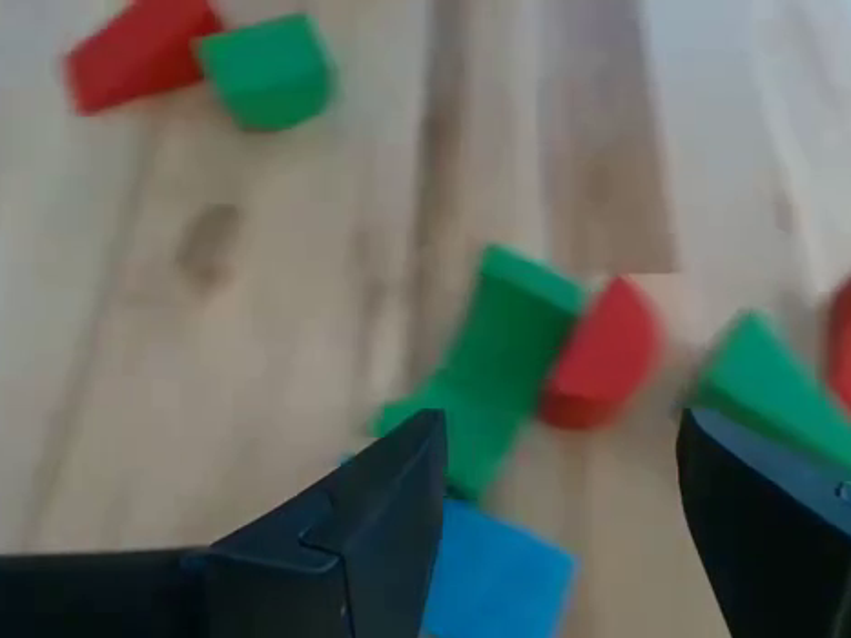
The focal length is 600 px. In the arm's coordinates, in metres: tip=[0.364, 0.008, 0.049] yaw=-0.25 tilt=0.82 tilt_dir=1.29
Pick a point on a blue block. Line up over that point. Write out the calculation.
Blue block: pixel (503, 575)
Where the gripper would land: (542, 497)
Error right in the image ≈ -0.010 m
Error up in the image ≈ -0.021 m
Image right, in the arm's axes = (cos(yaw), sin(yaw)) = (cos(-0.25), sin(-0.25)) = (0.969, -0.247)
Image up, in the arm's axes = (-sin(yaw), cos(yaw)) = (0.247, 0.969)
Move = error right × image right + error up × image up = -0.010 × (0.969, -0.247) + (-0.021) × (0.247, 0.969) = (-0.015, -0.018) m
Target = tip + move = (0.364, 0.008) + (-0.015, -0.018) = (0.349, -0.010) m
Length of the move = √((-0.015)² + (-0.018)²) = 0.023 m
Lined up before moving (within 0.02 m)? 0.023 ≥ 0.02, so no
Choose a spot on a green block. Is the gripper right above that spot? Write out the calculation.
Green block: pixel (265, 61)
Where the gripper would land: (542, 497)
Error right in the image ≈ -0.093 m
Error up in the image ≈ 0.137 m
Image right, in the arm's axes = (cos(yaw), sin(yaw)) = (cos(-0.25), sin(-0.25)) = (0.969, -0.247)
Image up, in the arm's axes = (-sin(yaw), cos(yaw)) = (0.247, 0.969)
Move = error right × image right + error up × image up = -0.093 × (0.969, -0.247) + 0.137 × (0.247, 0.969) = (-0.056, 0.156) m
Target = tip + move = (0.364, 0.008) + (-0.056, 0.156) = (0.308, 0.164) m
Length of the move = √((-0.056)² + 0.156²) = 0.166 m
Lined up (within 0.02 m)? 0.166 ≥ 0.02, so no
